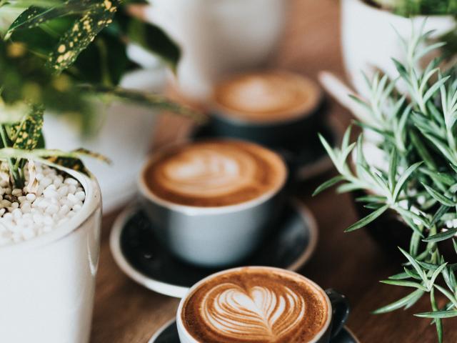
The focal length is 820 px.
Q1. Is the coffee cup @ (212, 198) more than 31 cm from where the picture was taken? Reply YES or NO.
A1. YES

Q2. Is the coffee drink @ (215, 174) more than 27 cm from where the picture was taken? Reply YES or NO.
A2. YES

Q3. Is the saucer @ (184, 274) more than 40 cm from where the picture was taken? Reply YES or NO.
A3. YES

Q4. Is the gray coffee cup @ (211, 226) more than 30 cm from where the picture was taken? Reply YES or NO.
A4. YES

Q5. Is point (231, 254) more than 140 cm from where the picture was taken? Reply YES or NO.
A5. NO

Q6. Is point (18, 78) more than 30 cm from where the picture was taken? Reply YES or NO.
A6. YES

